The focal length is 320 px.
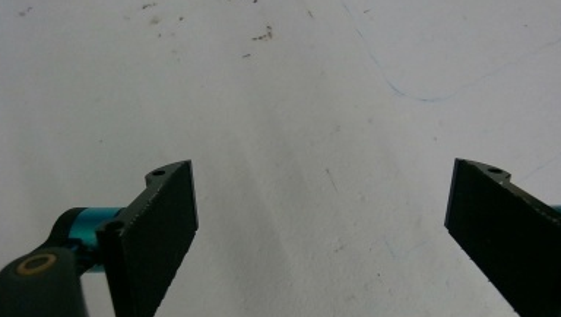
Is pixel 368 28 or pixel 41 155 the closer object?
pixel 41 155

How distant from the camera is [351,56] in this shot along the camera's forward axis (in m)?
0.203

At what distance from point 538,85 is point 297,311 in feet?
0.747

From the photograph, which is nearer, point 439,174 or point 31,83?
point 31,83

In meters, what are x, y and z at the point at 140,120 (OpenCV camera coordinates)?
(-0.077, -0.021, 0.176)

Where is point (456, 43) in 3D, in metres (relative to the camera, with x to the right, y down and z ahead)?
(0.123, -0.081, 0.217)

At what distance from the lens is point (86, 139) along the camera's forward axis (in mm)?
170

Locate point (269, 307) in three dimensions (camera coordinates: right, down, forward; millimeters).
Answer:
(-6, 80, 169)

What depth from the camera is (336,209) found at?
18.4 centimetres

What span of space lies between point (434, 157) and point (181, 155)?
0.154 meters

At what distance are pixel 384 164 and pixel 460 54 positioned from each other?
10.0 centimetres

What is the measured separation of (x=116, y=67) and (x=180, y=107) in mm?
42

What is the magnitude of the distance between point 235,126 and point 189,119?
26 millimetres

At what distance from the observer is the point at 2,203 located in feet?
0.522

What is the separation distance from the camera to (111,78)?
178mm

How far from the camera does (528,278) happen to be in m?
0.069

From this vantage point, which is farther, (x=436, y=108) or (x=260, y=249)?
(x=436, y=108)

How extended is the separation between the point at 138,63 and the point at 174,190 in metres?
0.125

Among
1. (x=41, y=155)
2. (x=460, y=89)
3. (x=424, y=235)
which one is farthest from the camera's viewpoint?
(x=460, y=89)

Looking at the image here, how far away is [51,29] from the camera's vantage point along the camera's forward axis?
178 millimetres

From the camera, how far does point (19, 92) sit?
16.9 cm

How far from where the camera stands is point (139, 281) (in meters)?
0.068

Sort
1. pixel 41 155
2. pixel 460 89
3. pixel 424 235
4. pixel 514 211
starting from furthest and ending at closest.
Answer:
pixel 460 89 > pixel 424 235 > pixel 41 155 > pixel 514 211
